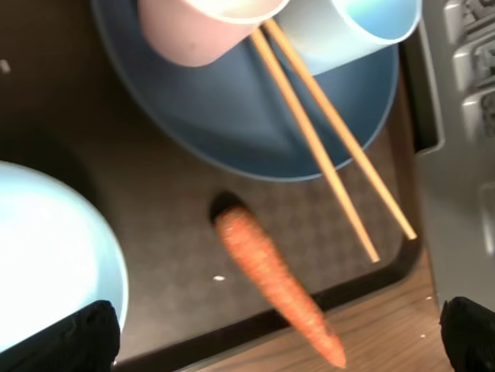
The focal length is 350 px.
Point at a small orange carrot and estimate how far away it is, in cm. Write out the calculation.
Pixel: (245, 238)
Edge pixels: (224, 210), (334, 364)
Apparent size = √((334 - 224)² + (364 - 210)²) = 189 px
Actual size ≈ 12.6 cm
Distance from the camera = focal length × actual size / apparent size = 350 × 12.6 / 189 = 23.3 cm
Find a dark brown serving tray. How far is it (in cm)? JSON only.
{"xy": [49, 117], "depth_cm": 19.3}
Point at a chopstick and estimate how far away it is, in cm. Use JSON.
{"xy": [276, 32], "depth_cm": 22.8}
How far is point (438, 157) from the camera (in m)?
0.305
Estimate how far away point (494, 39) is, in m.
0.259
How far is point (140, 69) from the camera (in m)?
0.197
